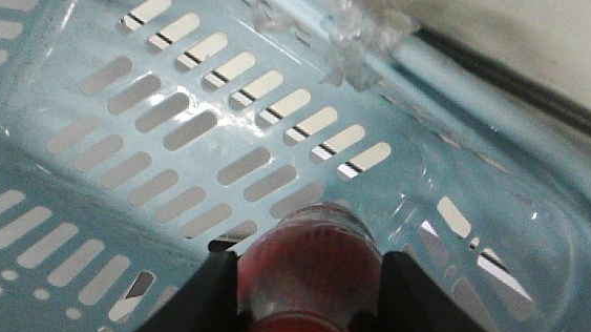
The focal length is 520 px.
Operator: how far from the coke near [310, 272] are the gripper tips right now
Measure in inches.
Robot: 0.2 in
